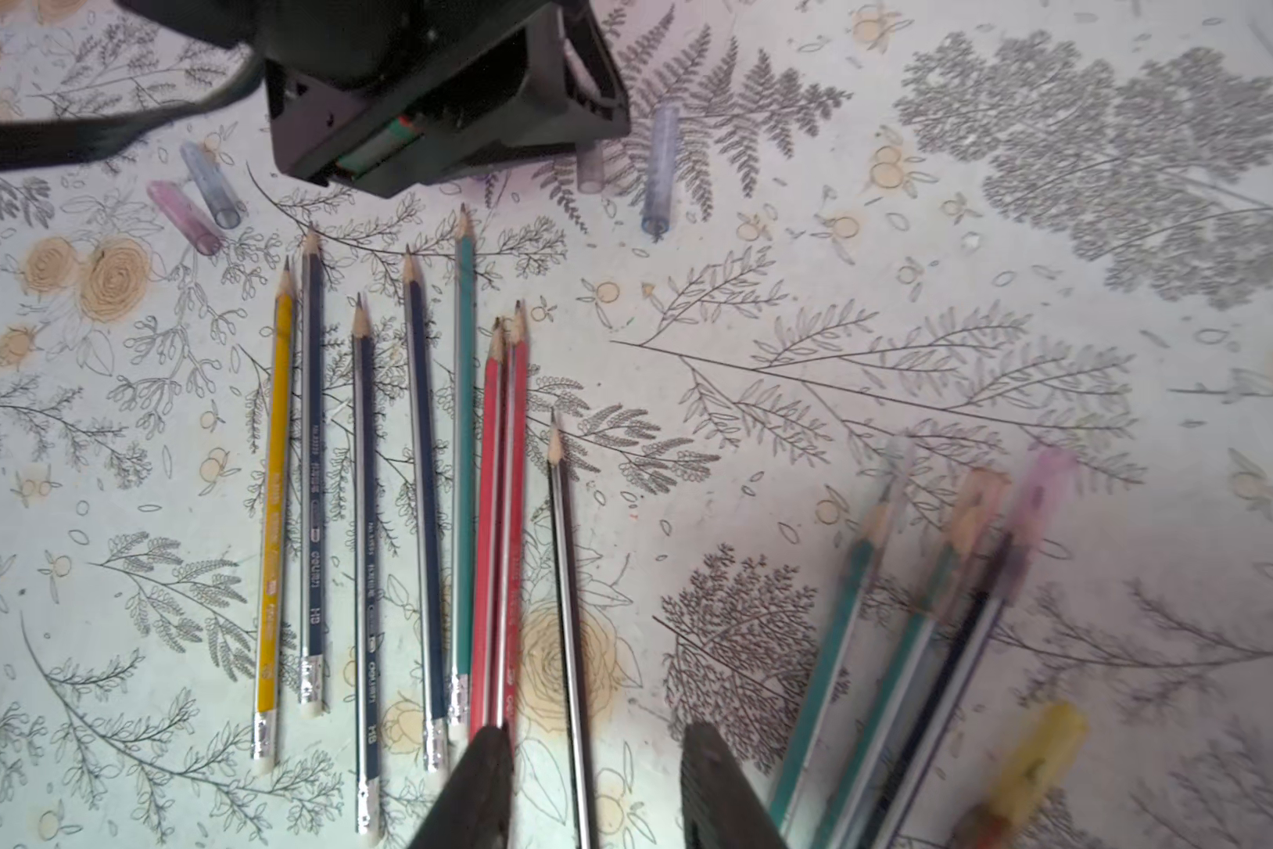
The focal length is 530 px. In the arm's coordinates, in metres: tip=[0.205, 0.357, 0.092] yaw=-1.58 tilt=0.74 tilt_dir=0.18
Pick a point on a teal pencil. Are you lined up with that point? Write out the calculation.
Teal pencil: at (880, 519)
Going straight down, the gripper lands at: (635, 697)
Gap right in the picture: about 0.078 m
Gap up in the picture: about 0.052 m
Picture right, in the arm's axes = (cos(yaw), sin(yaw)) = (cos(-1.58), sin(-1.58)) = (-0.009, -1.000)
Picture up, in the arm's axes = (-sin(yaw), cos(yaw)) = (1.000, -0.009)
Move = gap right * picture right + gap up * picture up = 0.078 * (-0.009, -1.000) + 0.052 * (1.000, -0.009) = (0.051, -0.078) m
Target = tip + move = (0.205, 0.357) + (0.051, -0.078) = (0.256, 0.279) m
Length of the move = sqrt(0.051^2 + (-0.078)^2) = 0.093 m
Lined up (within 0.02 m)? 0.093 >= 0.02, so no
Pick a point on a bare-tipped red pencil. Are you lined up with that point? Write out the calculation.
Bare-tipped red pencil: at (494, 389)
Going straight down, the gripper lands at: (635, 697)
Gap right in the picture: about -0.049 m
Gap up in the picture: about 0.098 m
Picture right, in the arm's axes = (cos(yaw), sin(yaw)) = (cos(-1.58), sin(-1.58)) = (-0.009, -1.000)
Picture up, in the arm's axes = (-sin(yaw), cos(yaw)) = (1.000, -0.009)
Move = gap right * picture right + gap up * picture up = -0.049 * (-0.009, -1.000) + 0.098 * (1.000, -0.009) = (0.098, 0.048) m
Target = tip + move = (0.205, 0.357) + (0.098, 0.048) = (0.303, 0.405) m
Length of the move = sqrt(0.098^2 + 0.048^2) = 0.109 m
Lined up (within 0.02 m)? 0.109 >= 0.02, so no
